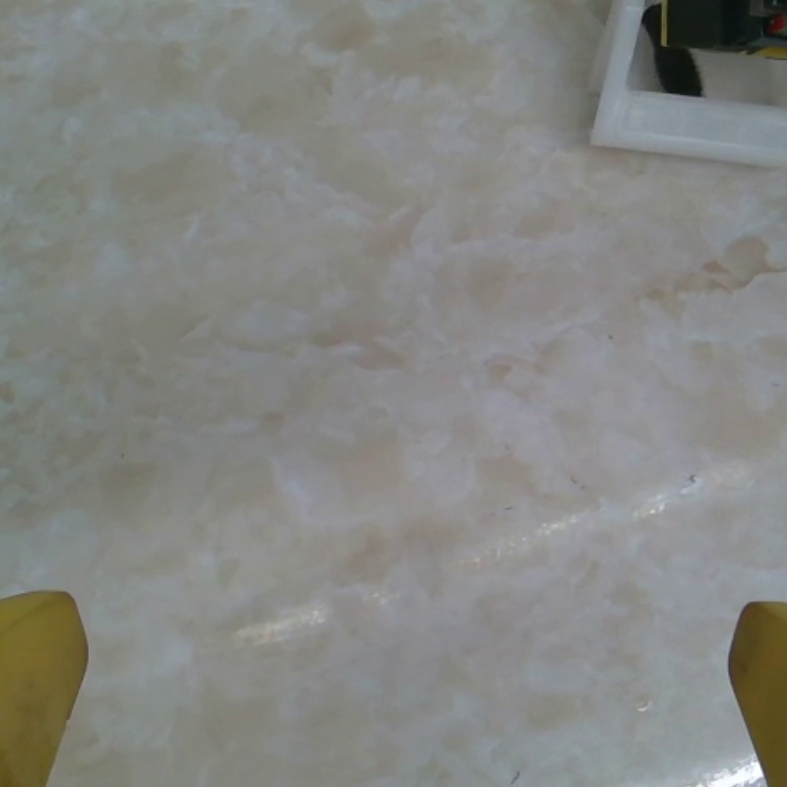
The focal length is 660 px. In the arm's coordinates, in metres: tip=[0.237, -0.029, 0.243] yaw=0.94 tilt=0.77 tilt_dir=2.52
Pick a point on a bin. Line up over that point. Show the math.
Bin: at (714, 134)
Where the gripper would land: (408, 611)
Gap right in the image ≈ 0.161 m
Gap up in the image ≈ 0.240 m
Image right, in the arm's axes = (cos(yaw), sin(yaw)) = (cos(0.94), sin(0.94)) = (0.590, 0.808)
Image up, in the arm's axes = (-sin(yaw), cos(yaw)) = (-0.808, 0.590)
Move = gap right · image right + gap up · image up = 0.161 · (0.590, 0.808) + 0.240 · (-0.808, 0.590) = (-0.099, 0.272) m
New position = tip + move = (0.237, -0.029) + (-0.099, 0.272) = (0.138, 0.243) m
Length of the move = √((-0.099)² + 0.272²) = 0.289 m
Lined up to begin with (within 0.02 m)? 0.289 ≥ 0.02, so no
